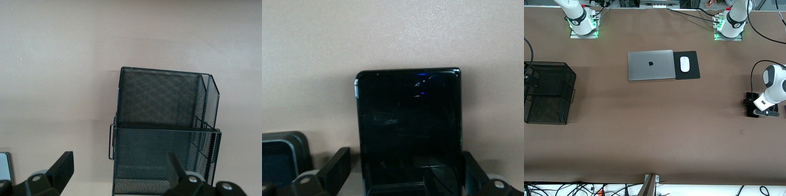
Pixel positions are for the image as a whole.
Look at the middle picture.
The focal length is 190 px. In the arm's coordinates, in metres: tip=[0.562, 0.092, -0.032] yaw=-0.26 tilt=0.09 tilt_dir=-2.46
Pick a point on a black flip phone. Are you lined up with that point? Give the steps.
Black flip phone: pixel (408, 129)
Spot straight below the gripper: (405, 153)
Offset right in the image ≈ 0.007 m
Offset up in the image ≈ 0.039 m
Image right, in the arm's axes = (cos(yaw), sin(yaw)) = (cos(-0.26), sin(-0.26)) = (0.966, -0.257)
Image up, in the arm's axes = (-sin(yaw), cos(yaw)) = (0.257, 0.966)
Move = offset right × image right + offset up × image up = 0.007 × (0.966, -0.257) + 0.039 × (0.257, 0.966) = (0.017, 0.036) m
New position = tip + move = (0.562, 0.092) + (0.017, 0.036) = (0.579, 0.128) m
Distance to move = √(0.017² + 0.036²) = 0.040 m
Lined up (within 0.02 m)? 0.040 ≥ 0.02, so no
